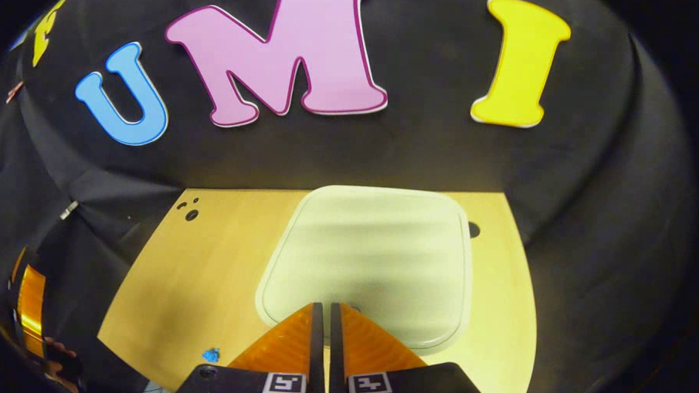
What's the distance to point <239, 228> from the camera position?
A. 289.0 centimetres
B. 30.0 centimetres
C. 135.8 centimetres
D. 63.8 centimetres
D
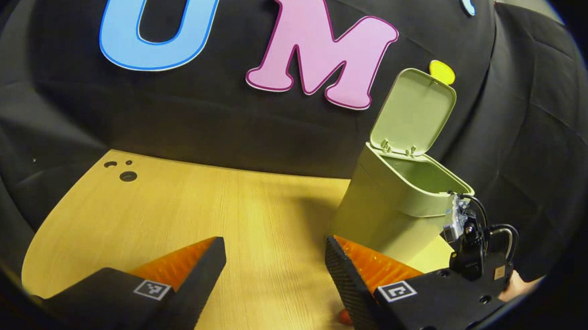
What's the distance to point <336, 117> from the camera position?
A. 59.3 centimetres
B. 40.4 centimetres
A
